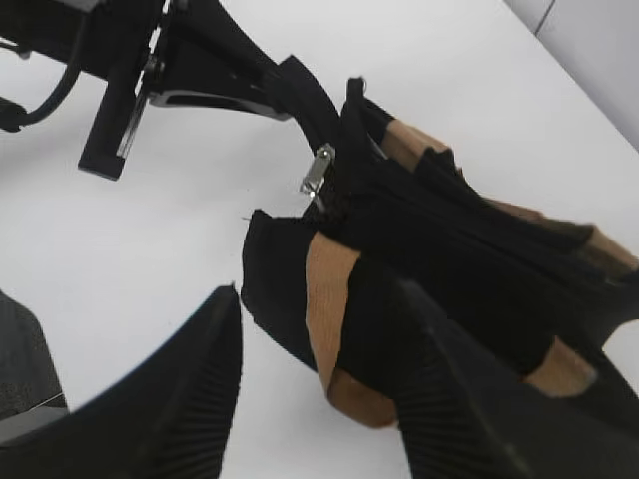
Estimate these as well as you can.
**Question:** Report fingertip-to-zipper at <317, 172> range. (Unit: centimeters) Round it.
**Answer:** 16 cm

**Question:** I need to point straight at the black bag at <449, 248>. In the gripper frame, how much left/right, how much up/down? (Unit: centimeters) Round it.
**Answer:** Right 7 cm, down 4 cm

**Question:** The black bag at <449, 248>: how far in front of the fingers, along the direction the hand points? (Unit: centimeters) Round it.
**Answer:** 12 cm

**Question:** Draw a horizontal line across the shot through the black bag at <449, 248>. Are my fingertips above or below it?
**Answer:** Below

